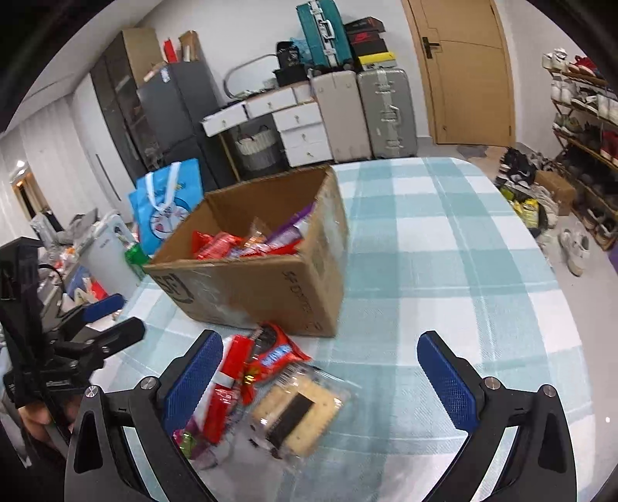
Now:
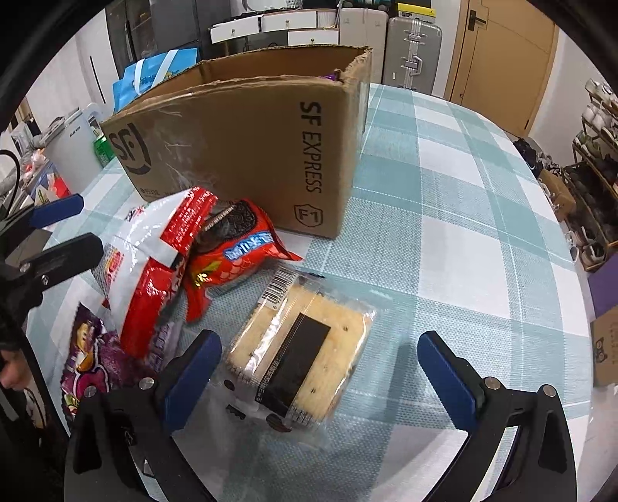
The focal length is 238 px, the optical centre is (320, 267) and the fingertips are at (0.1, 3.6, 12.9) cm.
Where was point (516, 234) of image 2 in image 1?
[490, 283]
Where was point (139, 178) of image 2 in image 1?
[185, 305]
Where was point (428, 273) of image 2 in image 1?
[405, 346]
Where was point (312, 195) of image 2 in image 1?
[309, 315]
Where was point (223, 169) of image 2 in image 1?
[247, 305]
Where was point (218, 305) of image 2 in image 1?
[261, 392]
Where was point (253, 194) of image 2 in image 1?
[273, 316]
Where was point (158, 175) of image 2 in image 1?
[200, 305]
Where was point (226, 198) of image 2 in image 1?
[254, 320]
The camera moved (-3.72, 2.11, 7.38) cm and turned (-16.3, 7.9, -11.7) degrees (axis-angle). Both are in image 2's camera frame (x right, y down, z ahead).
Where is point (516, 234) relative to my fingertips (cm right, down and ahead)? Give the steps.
In image 1: (490, 283)
Lens distortion: too large to triangulate
Depth by eye ≈ 18.1 cm
Right of the camera ≈ 20.4 cm
Down from the camera ≈ -3.3 cm
From the fingertips = (right, down, depth) − fingertips = (20.4, -3.3, 18.1) − (0.1, 3.6, 12.9) = (20.3, -6.9, 5.2) cm
Would the fingertips close on that exact spot? no
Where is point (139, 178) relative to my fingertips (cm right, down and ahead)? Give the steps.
In image 1: (185, 305)
Lens distortion: too large to triangulate
Depth by eye ≈ 16.5 cm
Right of the camera ≈ -17.1 cm
Down from the camera ≈ -8.4 cm
From the fingertips = (right, down, depth) − fingertips = (-17.1, -8.4, 16.5) − (0.1, 3.6, 12.9) = (-17.2, -12.0, 3.6) cm
Would the fingertips close on that exact spot? no
